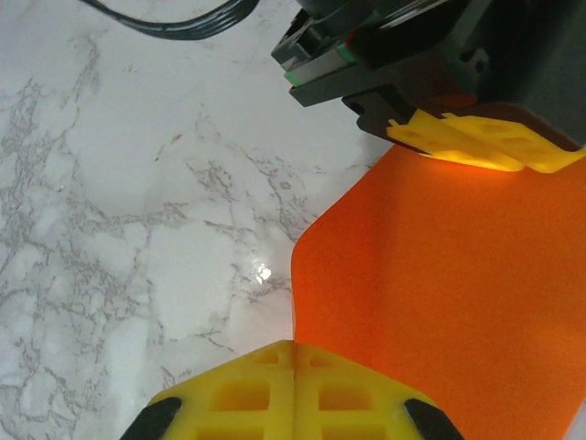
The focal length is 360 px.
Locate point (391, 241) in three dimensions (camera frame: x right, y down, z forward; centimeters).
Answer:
(3.8, 0.7, 13.8)

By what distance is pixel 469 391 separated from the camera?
11.0 cm

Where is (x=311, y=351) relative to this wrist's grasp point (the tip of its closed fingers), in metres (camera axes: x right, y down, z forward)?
(0.004, -0.006, -0.009)

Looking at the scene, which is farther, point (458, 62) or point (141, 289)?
point (141, 289)

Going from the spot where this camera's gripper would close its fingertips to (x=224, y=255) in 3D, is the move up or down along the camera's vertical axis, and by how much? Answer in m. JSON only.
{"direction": "up", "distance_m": 0.022}

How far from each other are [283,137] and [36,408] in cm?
16.1

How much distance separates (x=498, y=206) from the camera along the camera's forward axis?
5.09 inches

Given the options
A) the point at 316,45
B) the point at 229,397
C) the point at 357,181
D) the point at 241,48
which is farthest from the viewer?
the point at 241,48

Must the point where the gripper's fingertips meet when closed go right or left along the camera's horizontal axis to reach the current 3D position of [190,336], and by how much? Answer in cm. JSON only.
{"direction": "left", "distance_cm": 4.1}

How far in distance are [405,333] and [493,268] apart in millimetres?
37

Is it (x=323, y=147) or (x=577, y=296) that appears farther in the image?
(x=323, y=147)

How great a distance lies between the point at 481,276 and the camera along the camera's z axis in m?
0.12

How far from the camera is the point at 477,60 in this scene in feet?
0.26

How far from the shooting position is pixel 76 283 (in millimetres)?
172

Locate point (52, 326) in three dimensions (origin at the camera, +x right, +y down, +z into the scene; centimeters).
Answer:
(-11.0, 4.7, 16.3)

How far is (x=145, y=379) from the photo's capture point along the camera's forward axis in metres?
0.14

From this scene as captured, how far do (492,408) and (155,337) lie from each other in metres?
0.12

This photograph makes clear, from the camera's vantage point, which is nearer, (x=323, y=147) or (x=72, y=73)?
(x=323, y=147)

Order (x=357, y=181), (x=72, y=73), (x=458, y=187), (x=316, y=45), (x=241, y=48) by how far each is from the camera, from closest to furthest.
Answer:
(x=316, y=45) < (x=458, y=187) < (x=357, y=181) < (x=241, y=48) < (x=72, y=73)

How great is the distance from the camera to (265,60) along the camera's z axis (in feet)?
0.72

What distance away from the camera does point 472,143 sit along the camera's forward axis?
0.411ft

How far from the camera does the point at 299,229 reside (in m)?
0.15

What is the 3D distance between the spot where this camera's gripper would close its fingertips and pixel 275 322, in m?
0.05

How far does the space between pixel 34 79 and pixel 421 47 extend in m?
0.32

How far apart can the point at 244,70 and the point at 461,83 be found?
0.549 ft

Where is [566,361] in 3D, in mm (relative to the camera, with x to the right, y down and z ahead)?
(80, 41, 105)
